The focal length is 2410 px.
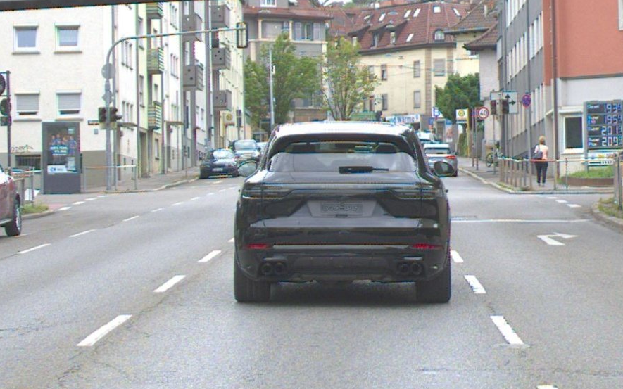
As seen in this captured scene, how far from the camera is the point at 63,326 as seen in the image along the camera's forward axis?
786 inches

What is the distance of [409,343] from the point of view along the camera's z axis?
17.9 metres

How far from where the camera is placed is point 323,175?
20749 mm

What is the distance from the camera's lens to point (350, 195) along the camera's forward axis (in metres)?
20.8

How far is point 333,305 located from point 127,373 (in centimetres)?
571

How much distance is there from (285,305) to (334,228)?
3.60 feet

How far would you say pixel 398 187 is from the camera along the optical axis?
20.9 metres

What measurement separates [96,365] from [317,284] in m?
5.46

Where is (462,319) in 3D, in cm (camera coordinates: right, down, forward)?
(126, 104, 2018)

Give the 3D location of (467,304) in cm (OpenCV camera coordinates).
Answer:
(139, 97, 2145)

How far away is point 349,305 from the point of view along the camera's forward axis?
2142cm

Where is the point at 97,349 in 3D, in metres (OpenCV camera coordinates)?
(-1.55, 1.11, 17.56)

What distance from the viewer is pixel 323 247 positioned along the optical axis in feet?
68.2

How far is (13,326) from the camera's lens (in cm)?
2003

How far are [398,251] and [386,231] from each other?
200 millimetres

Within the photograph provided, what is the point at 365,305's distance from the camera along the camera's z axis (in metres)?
21.5
